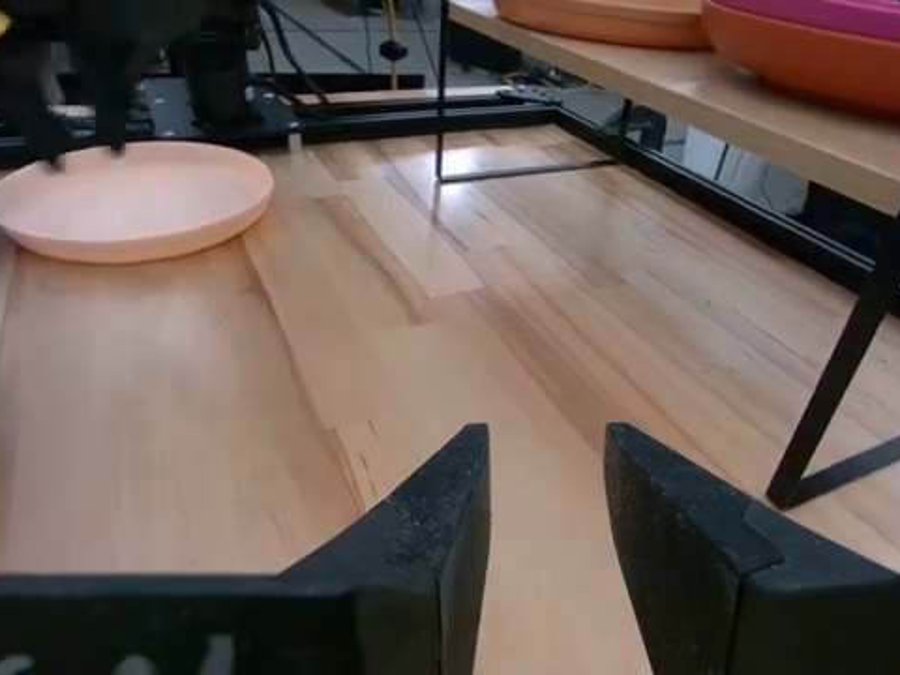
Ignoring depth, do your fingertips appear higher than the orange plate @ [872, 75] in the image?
No.
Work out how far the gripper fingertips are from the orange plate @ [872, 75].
That's about 21.9 cm.
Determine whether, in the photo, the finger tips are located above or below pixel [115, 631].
The finger tips appear above pixel [115, 631] in the photo.
